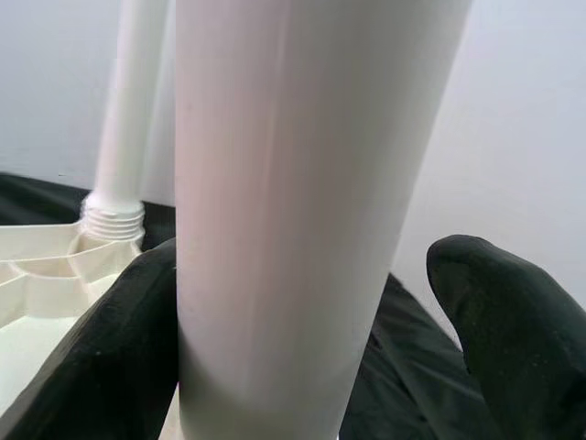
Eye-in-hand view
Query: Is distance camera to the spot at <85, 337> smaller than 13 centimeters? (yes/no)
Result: Yes.
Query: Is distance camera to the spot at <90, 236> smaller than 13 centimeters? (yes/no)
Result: No.
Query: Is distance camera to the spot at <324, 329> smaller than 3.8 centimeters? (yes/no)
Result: No.
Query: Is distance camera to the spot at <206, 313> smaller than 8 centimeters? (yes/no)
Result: Yes.
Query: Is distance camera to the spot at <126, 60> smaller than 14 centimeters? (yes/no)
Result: No.
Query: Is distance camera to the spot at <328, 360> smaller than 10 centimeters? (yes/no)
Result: Yes.
